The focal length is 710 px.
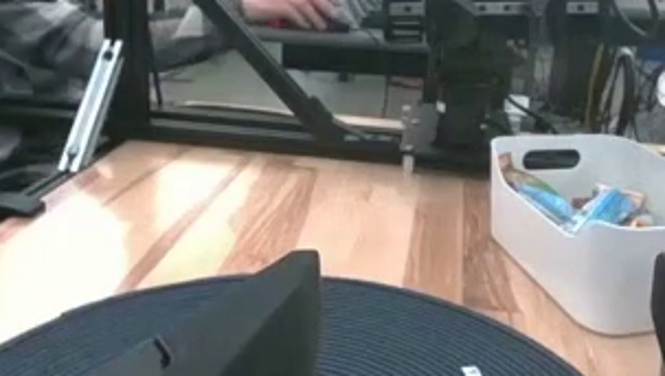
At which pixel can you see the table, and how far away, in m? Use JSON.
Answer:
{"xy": [222, 225], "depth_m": 0.618}

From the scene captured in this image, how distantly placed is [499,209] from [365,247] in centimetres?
11.6

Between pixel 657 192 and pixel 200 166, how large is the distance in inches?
17.59

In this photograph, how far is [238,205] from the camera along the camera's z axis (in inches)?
25.87

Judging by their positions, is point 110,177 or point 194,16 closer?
point 110,177

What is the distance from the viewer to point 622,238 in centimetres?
44.5

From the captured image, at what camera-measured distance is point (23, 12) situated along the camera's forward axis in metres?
0.881

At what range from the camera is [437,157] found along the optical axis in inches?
30.03

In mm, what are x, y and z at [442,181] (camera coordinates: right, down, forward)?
(115, -7, 735)

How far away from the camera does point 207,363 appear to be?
7.2 cm

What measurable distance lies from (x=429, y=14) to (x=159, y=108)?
416 millimetres

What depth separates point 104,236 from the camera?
58.8 centimetres

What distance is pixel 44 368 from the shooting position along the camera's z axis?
412 millimetres

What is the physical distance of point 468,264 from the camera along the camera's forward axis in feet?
1.813

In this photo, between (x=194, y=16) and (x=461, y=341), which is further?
(x=194, y=16)

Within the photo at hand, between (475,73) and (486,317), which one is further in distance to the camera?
(475,73)

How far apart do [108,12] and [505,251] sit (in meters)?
0.494

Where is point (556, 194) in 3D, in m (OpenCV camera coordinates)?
(0.192, 0.006, 0.594)
